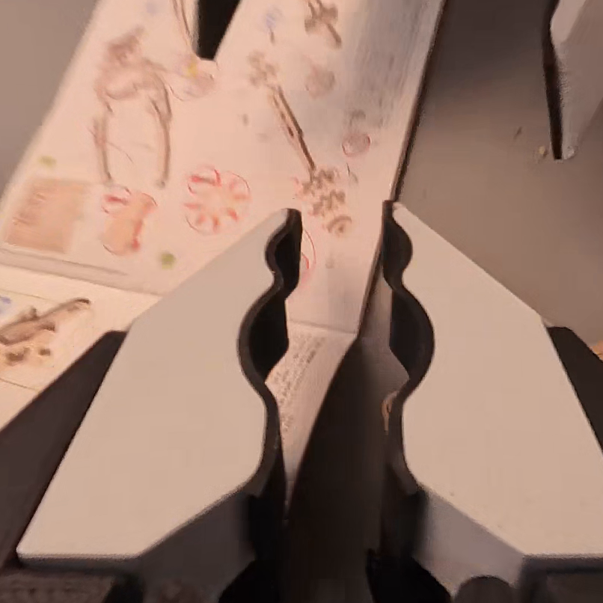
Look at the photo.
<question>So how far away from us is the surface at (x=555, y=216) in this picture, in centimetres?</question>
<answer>Approximately 15 cm.</answer>
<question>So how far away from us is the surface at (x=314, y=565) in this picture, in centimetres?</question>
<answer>Approximately 15 cm.</answer>
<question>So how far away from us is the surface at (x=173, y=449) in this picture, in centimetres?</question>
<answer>Approximately 8 cm.</answer>
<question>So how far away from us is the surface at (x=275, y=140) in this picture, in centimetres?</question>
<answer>Approximately 19 cm.</answer>
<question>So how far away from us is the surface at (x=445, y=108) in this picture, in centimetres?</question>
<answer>Approximately 17 cm.</answer>
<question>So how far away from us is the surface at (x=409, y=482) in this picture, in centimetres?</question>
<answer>Approximately 7 cm.</answer>
